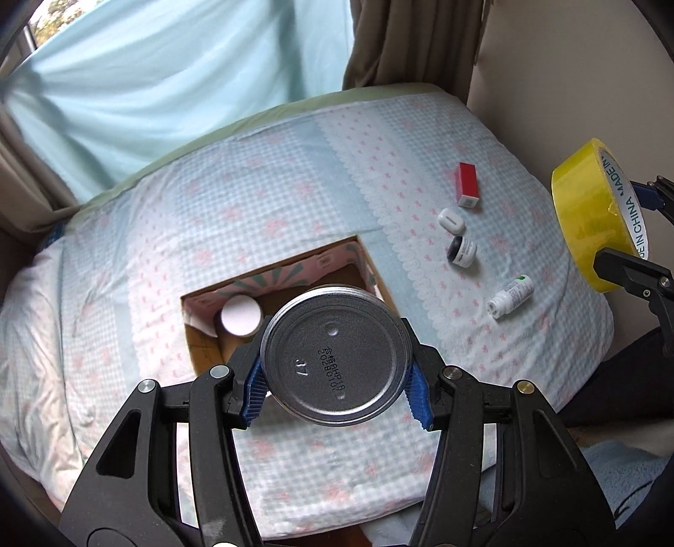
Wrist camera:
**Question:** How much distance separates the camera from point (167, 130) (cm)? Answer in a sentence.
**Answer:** The camera is separated from point (167, 130) by 76 cm.

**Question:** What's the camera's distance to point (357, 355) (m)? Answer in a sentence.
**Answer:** Relative to the camera, point (357, 355) sits at a depth of 0.08 m.

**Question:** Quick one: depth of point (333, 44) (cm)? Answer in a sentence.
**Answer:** Relative to the camera, point (333, 44) sits at a depth of 73 cm.

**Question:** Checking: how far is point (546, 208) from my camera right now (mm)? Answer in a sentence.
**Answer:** In camera coordinates, point (546, 208) has a depth of 529 mm.

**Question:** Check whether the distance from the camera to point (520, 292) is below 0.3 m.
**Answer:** No.

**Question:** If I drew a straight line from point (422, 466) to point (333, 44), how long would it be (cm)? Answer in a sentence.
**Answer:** Measured point to point, point (422, 466) and point (333, 44) are 125 cm apart.

